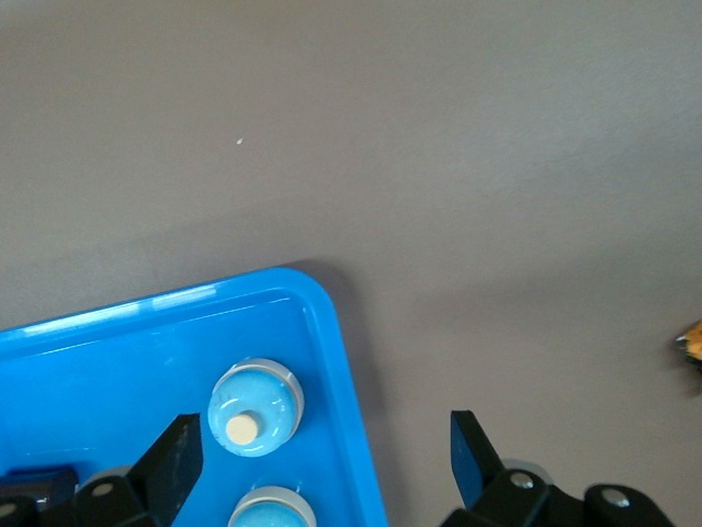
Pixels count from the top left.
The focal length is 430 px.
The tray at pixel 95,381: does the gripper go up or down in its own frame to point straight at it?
down
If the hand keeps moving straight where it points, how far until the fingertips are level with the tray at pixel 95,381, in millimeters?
148 mm
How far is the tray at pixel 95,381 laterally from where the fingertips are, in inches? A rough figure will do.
7 in left
